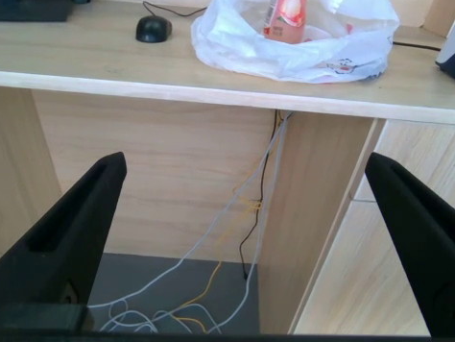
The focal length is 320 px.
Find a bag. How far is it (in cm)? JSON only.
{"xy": [342, 52], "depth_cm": 38.8}
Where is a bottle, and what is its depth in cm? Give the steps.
Location: (286, 18)
Endpoints: (268, 14), (305, 21)
Apparent span = √((305 - 268)² + (21 - 14)²) = 38 px
Real span ≈ 5.9 cm
Distance from the camera = focal length · real span / apparent span = 320 · 5.9 / 38 = 49.7 cm
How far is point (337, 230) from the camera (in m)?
0.506
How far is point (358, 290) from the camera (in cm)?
58.2
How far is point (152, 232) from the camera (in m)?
1.221
